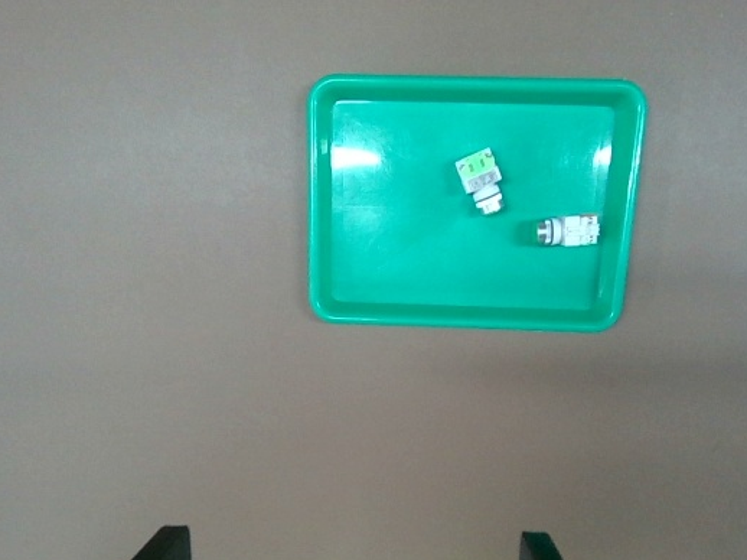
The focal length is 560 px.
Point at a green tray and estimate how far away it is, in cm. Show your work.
Location: (404, 251)
Endpoints: (310, 198), (634, 206)
Apparent size = sqrt((634 - 310)**2 + (206 - 198)**2) = 324 px
True size ~ 33.6 cm
Depth = focal length * true size / apparent size = 560 * 33.6 / 324 = 58.1 cm
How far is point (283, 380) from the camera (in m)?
0.66
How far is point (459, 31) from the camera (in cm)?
55.7
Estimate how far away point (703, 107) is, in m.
0.57
